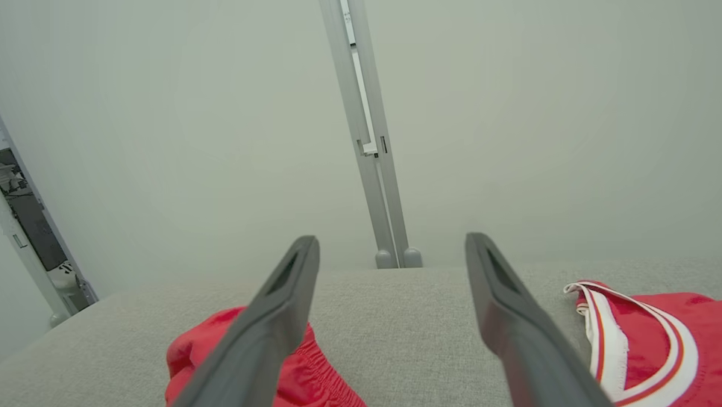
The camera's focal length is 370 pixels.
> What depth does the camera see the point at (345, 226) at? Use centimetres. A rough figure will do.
87 centimetres
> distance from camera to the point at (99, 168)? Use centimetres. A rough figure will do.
101 centimetres
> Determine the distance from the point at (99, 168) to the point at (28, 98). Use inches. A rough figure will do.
10 inches
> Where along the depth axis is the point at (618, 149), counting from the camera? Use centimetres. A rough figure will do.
65 centimetres
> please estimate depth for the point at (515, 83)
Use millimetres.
663 millimetres
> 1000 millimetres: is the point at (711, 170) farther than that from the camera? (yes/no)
no
